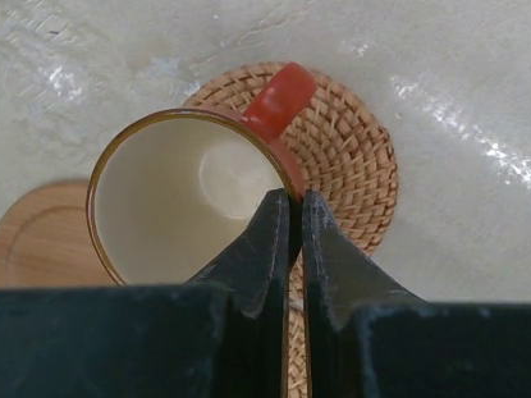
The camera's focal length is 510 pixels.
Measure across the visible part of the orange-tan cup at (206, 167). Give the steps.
True size ~ 8.0 cm
Opposite edges: (94, 247), (313, 92)
Apparent size = sqrt((313 - 94)**2 + (247 - 92)**2) = 268 px
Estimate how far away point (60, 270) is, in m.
0.237
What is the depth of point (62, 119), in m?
0.234
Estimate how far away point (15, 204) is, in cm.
23.5
